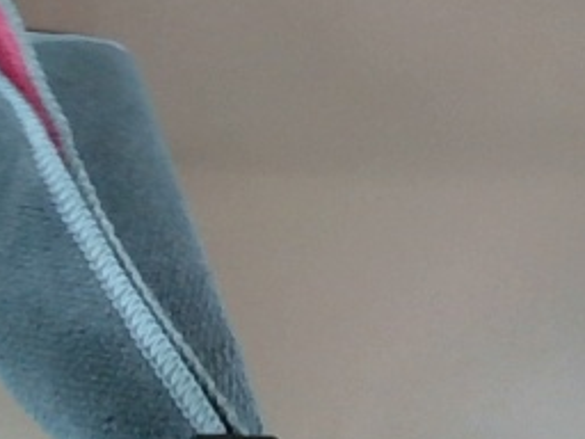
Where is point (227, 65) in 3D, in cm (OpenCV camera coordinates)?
(-3.3, -7.7, 43.9)

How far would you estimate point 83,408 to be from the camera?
20.7cm

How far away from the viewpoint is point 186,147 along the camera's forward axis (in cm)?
45.4

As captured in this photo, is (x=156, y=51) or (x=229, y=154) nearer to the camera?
(x=156, y=51)

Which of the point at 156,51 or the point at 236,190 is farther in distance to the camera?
the point at 236,190

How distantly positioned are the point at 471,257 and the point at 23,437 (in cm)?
29.6

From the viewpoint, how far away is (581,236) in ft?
2.03

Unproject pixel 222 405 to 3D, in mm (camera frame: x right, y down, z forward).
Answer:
(-14, 38, 184)

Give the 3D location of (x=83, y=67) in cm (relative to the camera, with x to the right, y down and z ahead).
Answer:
(-8.9, -6.5, 37.2)

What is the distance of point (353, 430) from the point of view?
2.042 feet

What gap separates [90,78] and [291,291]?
0.696 feet

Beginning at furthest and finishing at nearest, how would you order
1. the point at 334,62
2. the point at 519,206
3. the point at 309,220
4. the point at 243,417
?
the point at 519,206
the point at 309,220
the point at 334,62
the point at 243,417

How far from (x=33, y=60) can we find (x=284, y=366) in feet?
1.12

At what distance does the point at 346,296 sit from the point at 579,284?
0.640 feet

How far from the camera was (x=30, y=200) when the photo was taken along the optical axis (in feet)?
0.76

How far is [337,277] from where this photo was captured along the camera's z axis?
21.39 inches

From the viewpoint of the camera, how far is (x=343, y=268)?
0.54m

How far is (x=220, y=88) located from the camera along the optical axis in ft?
1.46

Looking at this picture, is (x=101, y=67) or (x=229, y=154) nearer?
(x=101, y=67)

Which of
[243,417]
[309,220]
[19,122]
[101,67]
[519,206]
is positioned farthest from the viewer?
[519,206]

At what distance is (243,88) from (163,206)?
222 mm

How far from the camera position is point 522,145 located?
55.0cm

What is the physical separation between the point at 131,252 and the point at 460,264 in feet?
1.28
